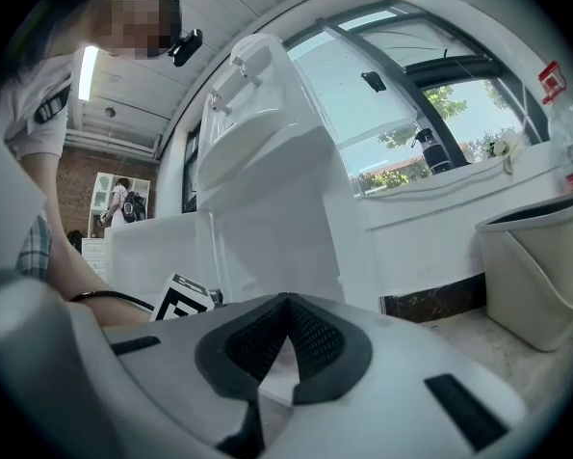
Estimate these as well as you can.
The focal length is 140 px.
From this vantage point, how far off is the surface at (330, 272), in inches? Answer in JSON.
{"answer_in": 13}
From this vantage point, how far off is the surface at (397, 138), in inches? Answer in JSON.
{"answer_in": 23}
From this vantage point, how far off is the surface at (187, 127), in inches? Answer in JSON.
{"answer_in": 79}
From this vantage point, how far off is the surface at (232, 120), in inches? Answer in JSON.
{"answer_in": 11}
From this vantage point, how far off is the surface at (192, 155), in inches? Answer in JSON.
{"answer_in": 74}
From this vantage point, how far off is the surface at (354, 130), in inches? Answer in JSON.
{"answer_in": 27}
